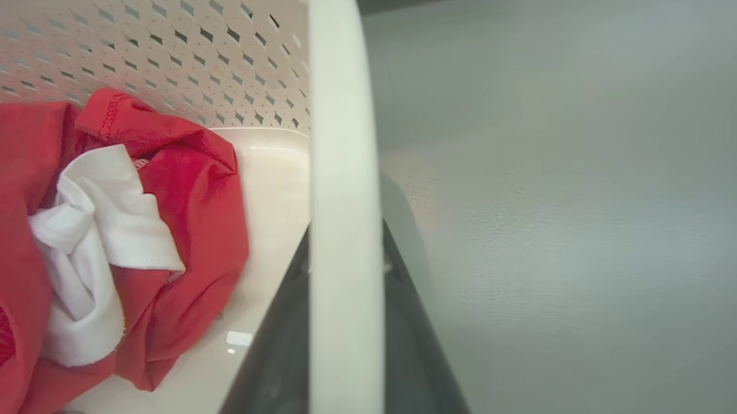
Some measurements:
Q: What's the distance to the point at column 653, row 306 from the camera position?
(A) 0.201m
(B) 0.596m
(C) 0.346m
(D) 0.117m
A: (A)
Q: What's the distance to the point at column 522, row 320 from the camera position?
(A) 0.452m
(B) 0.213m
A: (B)
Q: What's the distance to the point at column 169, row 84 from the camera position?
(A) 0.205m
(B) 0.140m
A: (A)
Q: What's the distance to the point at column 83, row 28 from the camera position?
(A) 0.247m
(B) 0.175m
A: (B)
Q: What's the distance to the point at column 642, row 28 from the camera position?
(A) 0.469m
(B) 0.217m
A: (B)
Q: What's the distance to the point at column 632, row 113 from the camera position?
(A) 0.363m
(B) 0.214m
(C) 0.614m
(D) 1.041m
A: (B)
